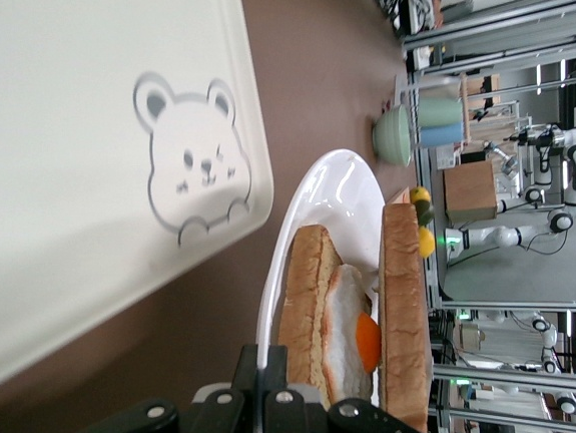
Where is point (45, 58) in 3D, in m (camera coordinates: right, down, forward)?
(-0.104, -0.068, 0.166)

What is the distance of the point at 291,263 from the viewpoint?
203 millimetres

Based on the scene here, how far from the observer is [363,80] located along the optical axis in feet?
2.333

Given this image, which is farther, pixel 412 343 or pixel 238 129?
pixel 238 129

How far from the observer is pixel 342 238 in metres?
0.247

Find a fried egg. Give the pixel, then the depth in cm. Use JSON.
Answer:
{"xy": [350, 333], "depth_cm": 19.3}

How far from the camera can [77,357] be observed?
0.169 meters

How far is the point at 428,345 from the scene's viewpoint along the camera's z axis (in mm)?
193

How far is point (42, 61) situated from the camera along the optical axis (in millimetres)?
165

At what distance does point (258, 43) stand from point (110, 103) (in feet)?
0.642

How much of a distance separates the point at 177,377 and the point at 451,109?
0.960m

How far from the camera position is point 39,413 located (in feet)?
0.500

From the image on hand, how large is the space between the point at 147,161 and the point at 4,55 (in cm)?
7.9

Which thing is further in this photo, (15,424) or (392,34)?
(392,34)

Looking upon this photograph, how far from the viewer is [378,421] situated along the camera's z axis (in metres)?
0.103

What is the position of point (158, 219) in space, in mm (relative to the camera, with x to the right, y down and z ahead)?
(-73, 1, 219)

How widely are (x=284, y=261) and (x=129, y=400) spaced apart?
0.105 meters

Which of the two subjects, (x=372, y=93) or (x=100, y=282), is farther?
(x=372, y=93)
